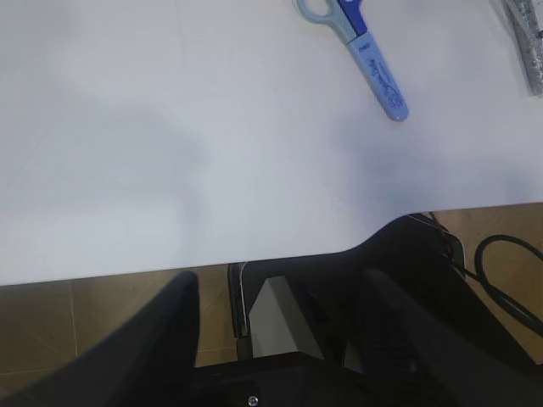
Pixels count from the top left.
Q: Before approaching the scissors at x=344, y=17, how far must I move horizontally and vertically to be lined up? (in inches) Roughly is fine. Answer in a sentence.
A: To aim the arm at the scissors at x=344, y=17, jog it 2 in to the right and 3 in up.
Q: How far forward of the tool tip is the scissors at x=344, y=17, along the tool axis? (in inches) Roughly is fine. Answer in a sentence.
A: The along-axis distance from the fingertips to the scissors at x=344, y=17 works out to 9 in.
